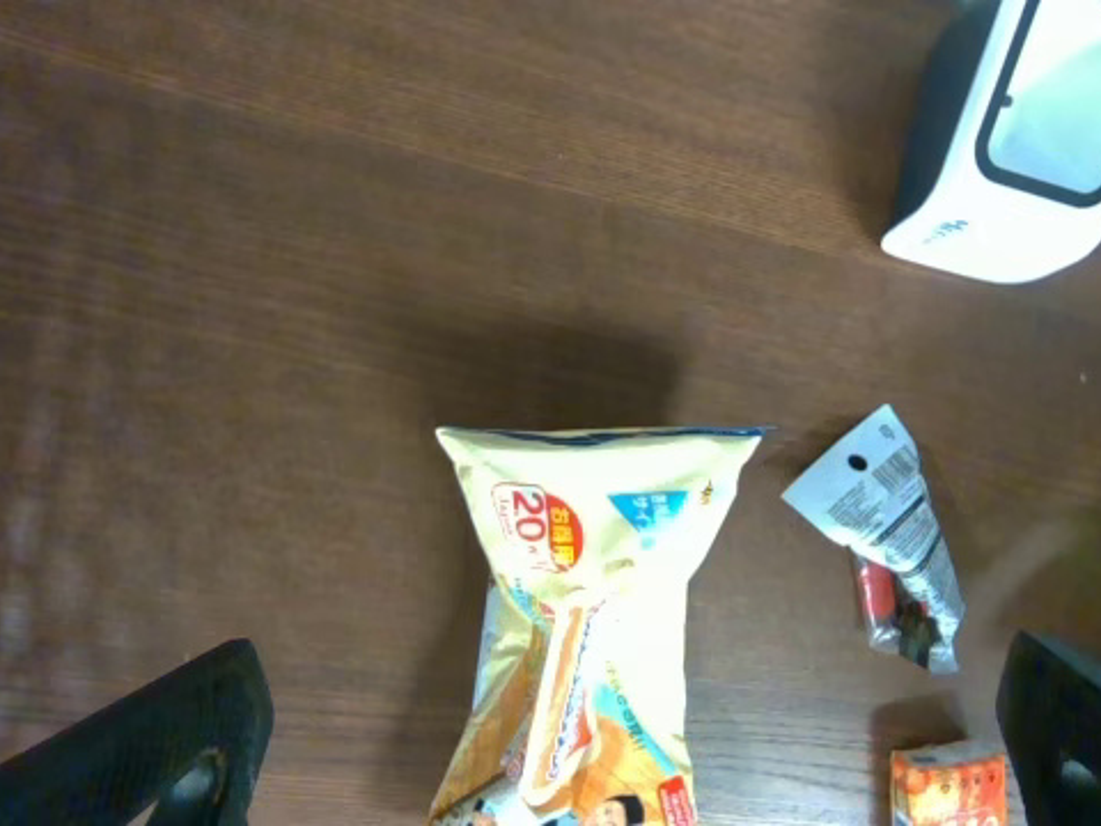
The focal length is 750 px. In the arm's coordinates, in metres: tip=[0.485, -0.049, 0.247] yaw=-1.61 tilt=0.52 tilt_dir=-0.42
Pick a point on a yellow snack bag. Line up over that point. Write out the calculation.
Yellow snack bag: at (599, 503)
Going straight down, the gripper lands at: (533, 517)
Gap right in the image ≈ 0.025 m
Gap up in the image ≈ 0.004 m
Image right, in the arm's axes = (cos(yaw), sin(yaw)) = (cos(-1.61), sin(-1.61)) = (-0.039, -0.999)
Image up, in the arm's axes = (-sin(yaw), cos(yaw)) = (0.999, -0.039)
Move = gap right × image right + gap up × image up = 0.025 × (-0.039, -0.999) + 0.004 × (0.999, -0.039) = (0.003, -0.025) m
Goal = tip + move = (0.485, -0.049) + (0.003, -0.025) = (0.488, -0.074) m
Distance to move = √(0.003² + (-0.025)²) = 0.025 m
Lined up already (within 0.02 m)? 0.025 ≥ 0.02, so no
